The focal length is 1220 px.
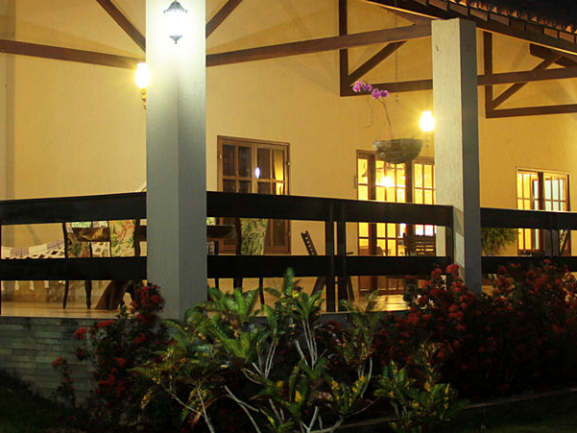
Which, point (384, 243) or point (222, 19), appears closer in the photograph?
point (222, 19)

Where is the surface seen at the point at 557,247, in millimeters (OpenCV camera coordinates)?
(2980, 334, 13659)

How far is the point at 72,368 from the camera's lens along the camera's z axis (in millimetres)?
8692

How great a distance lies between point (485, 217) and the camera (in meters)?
11.2

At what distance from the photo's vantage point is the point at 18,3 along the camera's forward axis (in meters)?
13.3

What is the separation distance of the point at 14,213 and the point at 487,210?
442 centimetres

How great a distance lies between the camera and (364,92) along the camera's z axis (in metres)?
14.1

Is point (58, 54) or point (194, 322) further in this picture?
point (58, 54)

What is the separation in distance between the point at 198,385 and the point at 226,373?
9.79 feet

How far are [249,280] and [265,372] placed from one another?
9049mm

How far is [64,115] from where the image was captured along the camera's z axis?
13.7 metres

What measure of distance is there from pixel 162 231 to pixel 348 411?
4.12 metres

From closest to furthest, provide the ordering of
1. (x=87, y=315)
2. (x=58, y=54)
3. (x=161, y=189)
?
(x=161, y=189)
(x=87, y=315)
(x=58, y=54)

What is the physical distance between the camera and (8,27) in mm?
13279

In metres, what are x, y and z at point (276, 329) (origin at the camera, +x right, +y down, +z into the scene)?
(-0.04, 0.40, 4.30)

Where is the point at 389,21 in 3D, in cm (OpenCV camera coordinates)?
(138, -267, 1659)

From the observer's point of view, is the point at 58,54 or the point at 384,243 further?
the point at 384,243

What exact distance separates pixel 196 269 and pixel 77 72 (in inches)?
244

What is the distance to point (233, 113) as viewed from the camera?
14480 millimetres

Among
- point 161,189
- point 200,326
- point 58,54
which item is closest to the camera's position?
point 200,326

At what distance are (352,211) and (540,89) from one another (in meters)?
10.0

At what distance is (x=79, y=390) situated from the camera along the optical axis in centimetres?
865

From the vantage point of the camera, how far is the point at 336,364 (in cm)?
835
